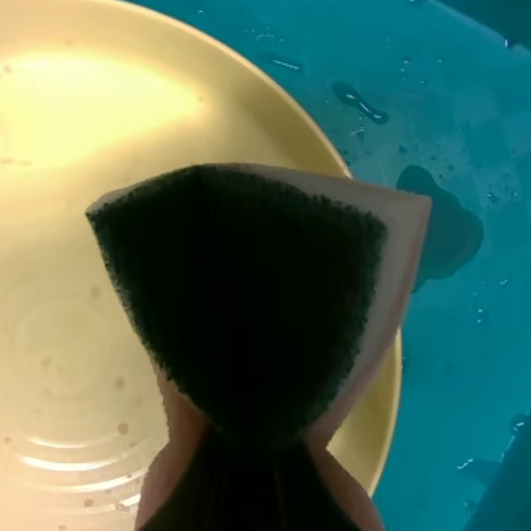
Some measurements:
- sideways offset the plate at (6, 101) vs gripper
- About 0.069 meters left.
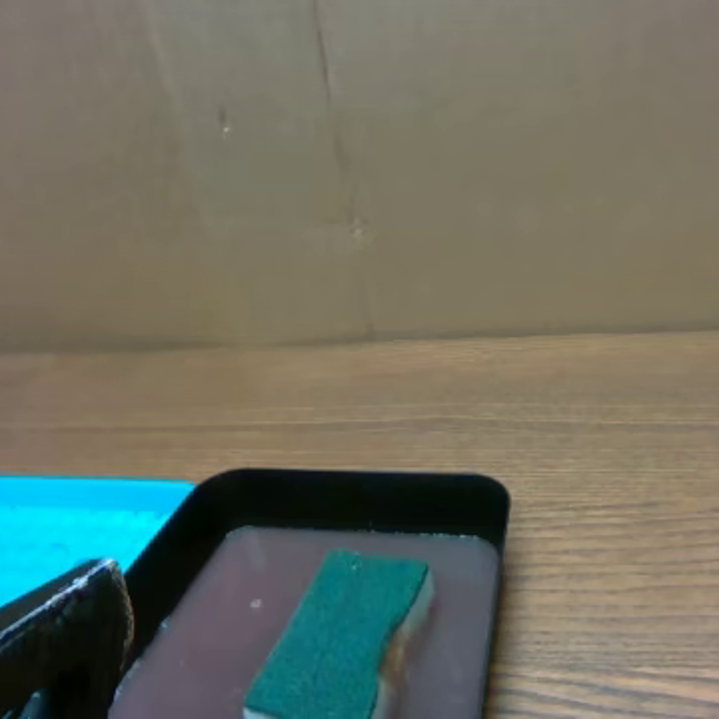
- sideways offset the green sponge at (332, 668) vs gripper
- About 0.044 meters left.
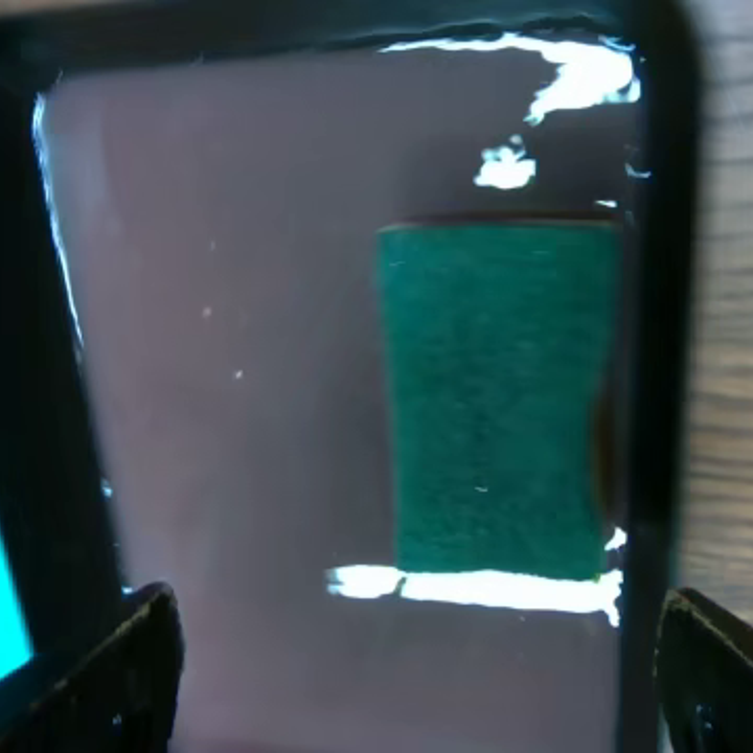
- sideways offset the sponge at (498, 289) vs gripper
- About 0.019 meters right.
